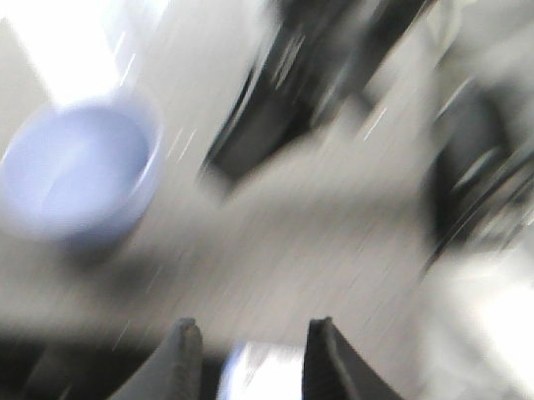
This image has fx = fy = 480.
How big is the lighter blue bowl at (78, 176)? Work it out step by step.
Real size ~ 14.5 cm
Opposite edges: (5, 155), (156, 186)
Size in pixels = sqrt((156 - 5)**2 + (186 - 155)**2) = 154 px
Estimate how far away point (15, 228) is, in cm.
50.5
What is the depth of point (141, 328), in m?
0.426
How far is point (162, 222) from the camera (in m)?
0.490
